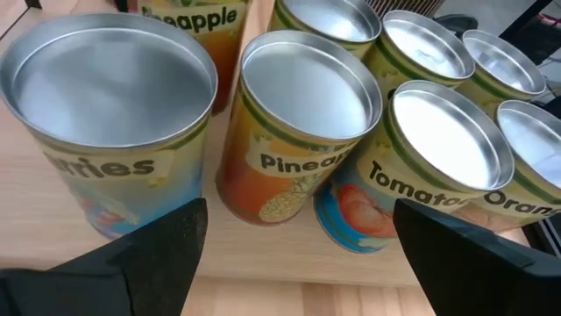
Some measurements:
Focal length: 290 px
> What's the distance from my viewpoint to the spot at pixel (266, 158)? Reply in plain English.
Around 12.7 centimetres.
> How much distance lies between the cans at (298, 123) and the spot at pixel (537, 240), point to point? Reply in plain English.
~35.6 centimetres
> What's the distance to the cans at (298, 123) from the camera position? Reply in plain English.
The camera is 11.2 centimetres from the cans at (298, 123).
